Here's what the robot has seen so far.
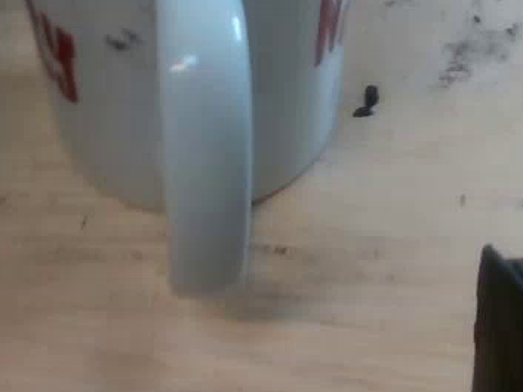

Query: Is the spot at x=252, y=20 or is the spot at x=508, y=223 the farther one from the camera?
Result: spot at x=508, y=223
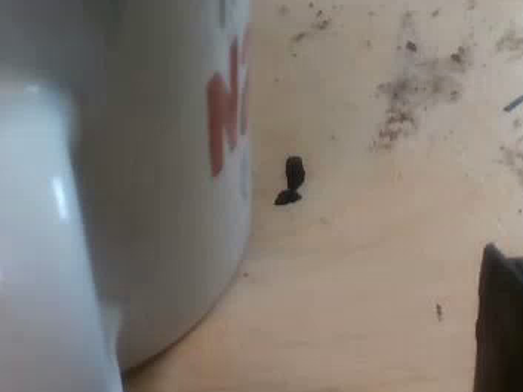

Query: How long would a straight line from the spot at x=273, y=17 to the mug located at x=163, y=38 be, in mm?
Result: 117
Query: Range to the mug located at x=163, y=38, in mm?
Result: 115
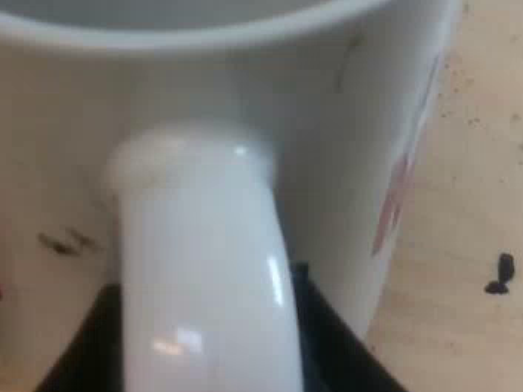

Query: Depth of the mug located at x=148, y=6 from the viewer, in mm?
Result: 178
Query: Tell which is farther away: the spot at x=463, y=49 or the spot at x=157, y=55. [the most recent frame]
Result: spot at x=463, y=49
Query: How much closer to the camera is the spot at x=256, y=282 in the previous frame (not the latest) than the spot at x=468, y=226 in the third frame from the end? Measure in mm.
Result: 55
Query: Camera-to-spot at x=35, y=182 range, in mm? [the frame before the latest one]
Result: 94
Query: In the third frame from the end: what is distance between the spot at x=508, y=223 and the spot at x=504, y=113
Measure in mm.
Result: 39
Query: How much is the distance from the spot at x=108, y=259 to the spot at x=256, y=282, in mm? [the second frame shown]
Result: 49
